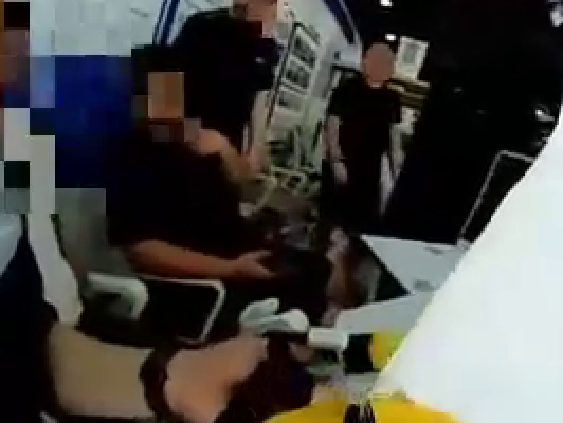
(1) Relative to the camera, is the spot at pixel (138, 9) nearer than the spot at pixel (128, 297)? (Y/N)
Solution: N
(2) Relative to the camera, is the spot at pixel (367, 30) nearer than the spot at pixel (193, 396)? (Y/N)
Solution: N
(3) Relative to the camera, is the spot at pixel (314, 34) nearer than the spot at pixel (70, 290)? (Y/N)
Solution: N
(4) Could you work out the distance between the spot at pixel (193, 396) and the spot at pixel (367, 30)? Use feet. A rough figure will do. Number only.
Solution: 17
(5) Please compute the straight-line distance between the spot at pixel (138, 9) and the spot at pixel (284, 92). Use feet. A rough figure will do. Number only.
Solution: 7
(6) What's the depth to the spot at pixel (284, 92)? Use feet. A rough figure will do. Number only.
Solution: 12
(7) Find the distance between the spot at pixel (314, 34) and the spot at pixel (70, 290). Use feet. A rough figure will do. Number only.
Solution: 12
